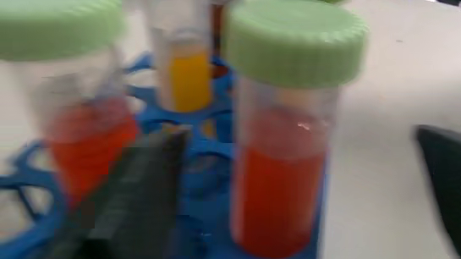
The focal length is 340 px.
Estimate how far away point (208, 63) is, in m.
0.175
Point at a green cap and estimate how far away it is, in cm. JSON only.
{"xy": [288, 42], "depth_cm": 6.7}
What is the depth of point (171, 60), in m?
0.160
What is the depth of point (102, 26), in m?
0.087
